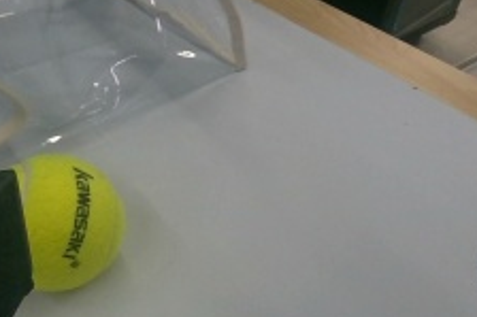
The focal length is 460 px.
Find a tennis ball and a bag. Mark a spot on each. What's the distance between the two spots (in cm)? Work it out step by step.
Tennis ball: pixel (75, 213), depth: about 20.3 cm
Bag: pixel (18, 39), depth: about 41.5 cm
Gap across the image: about 19.0 cm
Depth gap = 41.5 - 20.3 = 21.2 cm
Total distance = sqrt(gap across the image^2 + depth gap^2) = sqrt(19.0^2 + 21.2^2) = 28.5 cm
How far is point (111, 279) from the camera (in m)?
0.244
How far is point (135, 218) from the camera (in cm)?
27.4
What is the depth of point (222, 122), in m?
0.342
